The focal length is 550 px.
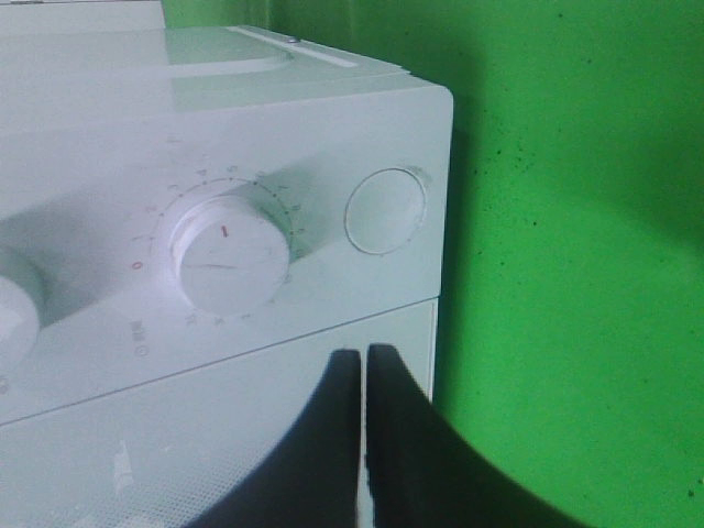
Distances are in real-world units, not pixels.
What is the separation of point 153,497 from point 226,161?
0.139 metres

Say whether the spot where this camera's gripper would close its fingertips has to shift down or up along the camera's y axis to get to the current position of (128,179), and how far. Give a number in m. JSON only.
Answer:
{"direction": "up", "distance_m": 0.050}

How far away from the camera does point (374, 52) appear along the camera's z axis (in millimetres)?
277

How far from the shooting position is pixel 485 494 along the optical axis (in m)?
0.067

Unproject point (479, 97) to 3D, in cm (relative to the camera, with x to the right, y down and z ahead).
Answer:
(5.0, -5.7, 21.7)

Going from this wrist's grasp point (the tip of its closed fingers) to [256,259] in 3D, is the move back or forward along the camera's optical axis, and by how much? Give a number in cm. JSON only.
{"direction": "forward", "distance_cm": 5.8}

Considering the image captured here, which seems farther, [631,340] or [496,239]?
[496,239]

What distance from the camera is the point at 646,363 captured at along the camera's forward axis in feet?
0.543

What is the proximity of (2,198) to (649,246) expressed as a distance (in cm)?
18.3

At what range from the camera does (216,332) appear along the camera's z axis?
0.200 meters

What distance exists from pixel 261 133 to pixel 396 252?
7.4cm

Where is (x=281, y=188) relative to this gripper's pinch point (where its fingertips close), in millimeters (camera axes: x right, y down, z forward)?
(-25, -50, 68)

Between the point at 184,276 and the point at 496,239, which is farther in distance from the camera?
the point at 496,239

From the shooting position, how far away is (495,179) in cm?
21.8

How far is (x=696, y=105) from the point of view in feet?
0.456

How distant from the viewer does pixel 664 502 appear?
16.8cm

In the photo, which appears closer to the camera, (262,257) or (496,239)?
(262,257)

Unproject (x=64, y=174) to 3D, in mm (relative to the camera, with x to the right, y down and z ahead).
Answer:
(-83, -20, 160)

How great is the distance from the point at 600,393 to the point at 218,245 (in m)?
0.134

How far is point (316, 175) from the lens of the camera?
0.630 feet

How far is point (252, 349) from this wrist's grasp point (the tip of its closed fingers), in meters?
0.097

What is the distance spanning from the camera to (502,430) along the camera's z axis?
0.787 ft

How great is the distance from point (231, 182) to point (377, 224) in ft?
0.195

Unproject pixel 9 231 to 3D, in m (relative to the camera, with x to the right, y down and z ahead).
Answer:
(-0.098, -0.003, 0.159)

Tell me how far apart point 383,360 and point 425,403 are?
0.058 feet
